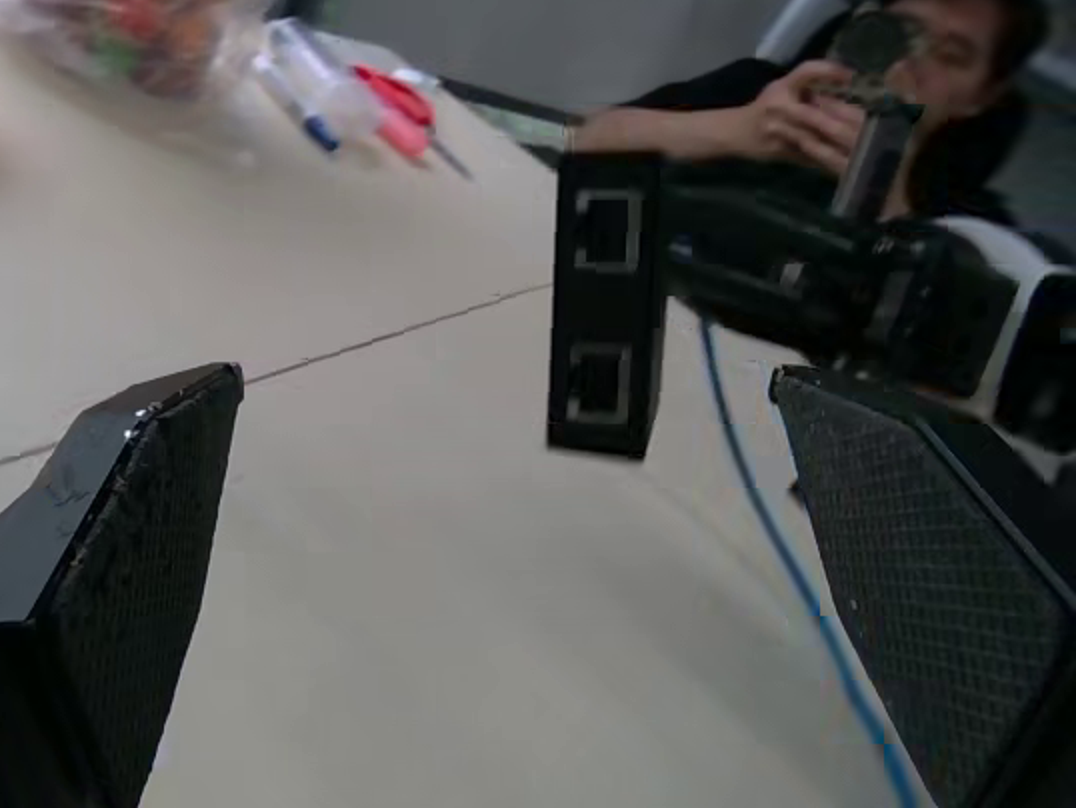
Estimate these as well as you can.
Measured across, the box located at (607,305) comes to 2.2 centimeters.
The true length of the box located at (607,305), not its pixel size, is 6.0 centimeters.
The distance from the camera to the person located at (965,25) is 94.3 centimeters.
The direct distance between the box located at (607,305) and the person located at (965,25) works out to 106.1 centimeters.
